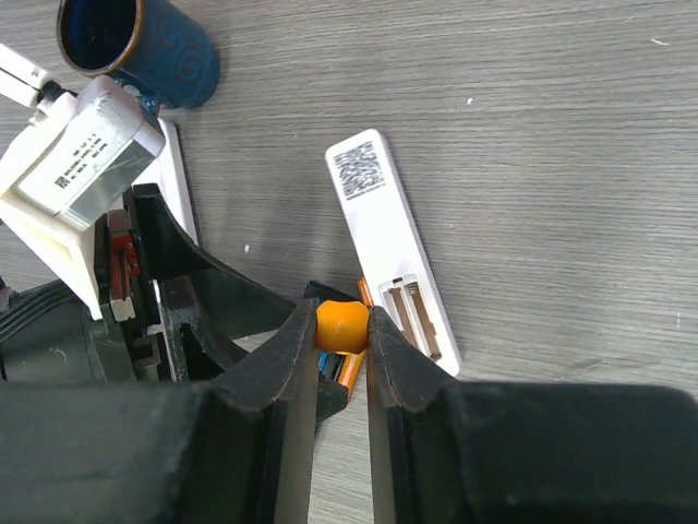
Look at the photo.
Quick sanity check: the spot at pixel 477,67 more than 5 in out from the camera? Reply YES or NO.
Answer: YES
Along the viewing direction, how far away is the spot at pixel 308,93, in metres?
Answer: 0.282
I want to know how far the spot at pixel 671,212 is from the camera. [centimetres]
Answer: 21.5
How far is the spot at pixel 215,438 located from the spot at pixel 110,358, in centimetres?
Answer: 13.9
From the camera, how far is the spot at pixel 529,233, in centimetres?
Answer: 23.8
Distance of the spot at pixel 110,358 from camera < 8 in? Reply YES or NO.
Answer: YES
